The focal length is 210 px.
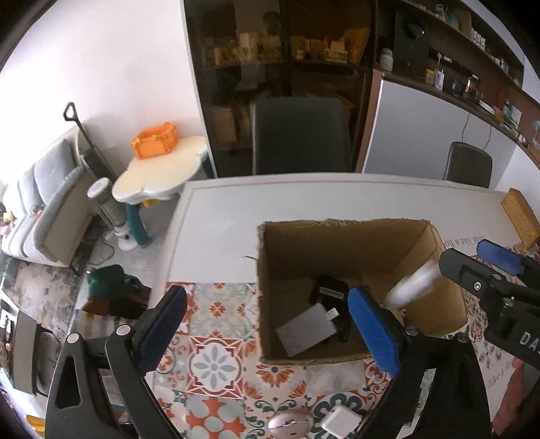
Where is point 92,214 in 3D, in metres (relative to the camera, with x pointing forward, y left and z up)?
(1.366, 1.568, 0.138)

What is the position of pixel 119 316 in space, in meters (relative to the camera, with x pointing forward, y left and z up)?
(0.314, 0.301, -0.177)

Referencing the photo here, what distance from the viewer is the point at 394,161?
0.952m

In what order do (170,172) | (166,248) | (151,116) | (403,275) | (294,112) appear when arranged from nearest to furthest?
(403,275) → (166,248) → (294,112) → (170,172) → (151,116)

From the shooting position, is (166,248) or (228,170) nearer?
(166,248)

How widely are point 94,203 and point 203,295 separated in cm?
126.7

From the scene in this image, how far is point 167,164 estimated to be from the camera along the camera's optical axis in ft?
3.553

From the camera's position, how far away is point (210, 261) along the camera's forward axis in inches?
15.08

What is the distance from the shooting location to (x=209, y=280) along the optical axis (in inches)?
14.08

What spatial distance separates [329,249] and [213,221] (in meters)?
0.274

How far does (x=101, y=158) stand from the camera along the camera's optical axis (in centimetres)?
115.2

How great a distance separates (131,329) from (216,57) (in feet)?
3.508

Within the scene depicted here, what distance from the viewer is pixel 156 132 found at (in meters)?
1.140

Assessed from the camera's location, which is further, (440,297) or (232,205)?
(232,205)

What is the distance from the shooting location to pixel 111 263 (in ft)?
4.042

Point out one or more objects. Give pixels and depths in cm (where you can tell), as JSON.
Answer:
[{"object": "white charger", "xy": [339, 420]}, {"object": "cardboard box", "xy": [341, 233], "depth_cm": 23.7}, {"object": "counter", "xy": [223, 216], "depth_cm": 45.2}, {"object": "mouse", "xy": [290, 420]}]

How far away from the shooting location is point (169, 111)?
114.3cm

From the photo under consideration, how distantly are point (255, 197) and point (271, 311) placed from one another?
274 millimetres
